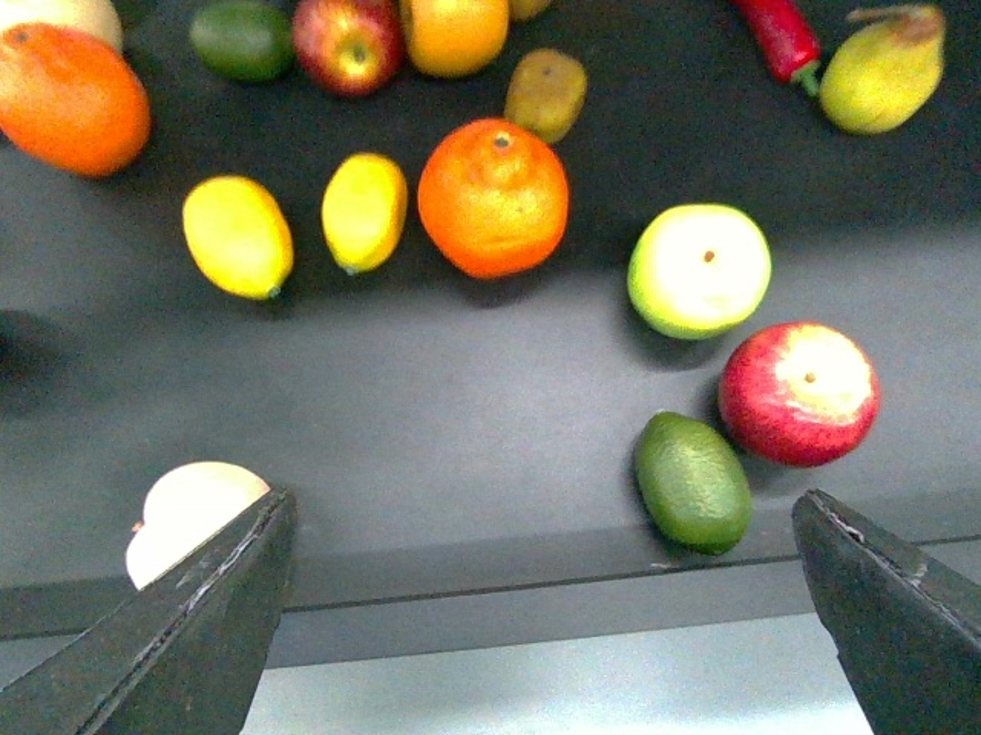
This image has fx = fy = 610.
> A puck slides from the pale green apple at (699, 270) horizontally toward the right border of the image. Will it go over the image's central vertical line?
no
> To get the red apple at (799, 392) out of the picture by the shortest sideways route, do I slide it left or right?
right
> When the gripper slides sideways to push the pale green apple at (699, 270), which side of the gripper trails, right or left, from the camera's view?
left
